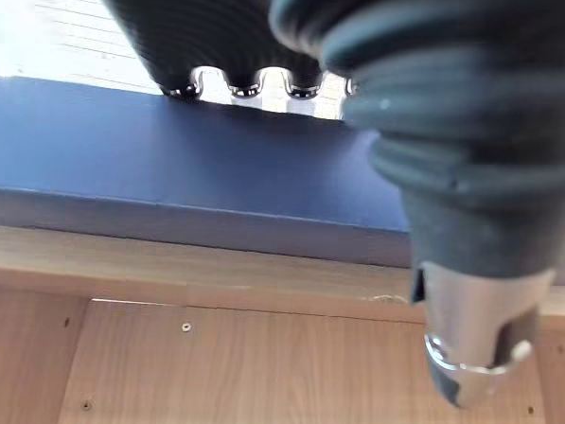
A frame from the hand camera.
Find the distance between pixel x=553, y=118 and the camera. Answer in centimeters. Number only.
4.3
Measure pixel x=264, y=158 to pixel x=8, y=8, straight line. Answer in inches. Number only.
4.2
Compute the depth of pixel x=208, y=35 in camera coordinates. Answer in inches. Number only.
3.0
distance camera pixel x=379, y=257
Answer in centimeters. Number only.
10.5
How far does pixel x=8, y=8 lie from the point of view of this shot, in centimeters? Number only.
10.3
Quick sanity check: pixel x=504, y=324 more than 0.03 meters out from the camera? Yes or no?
Yes.
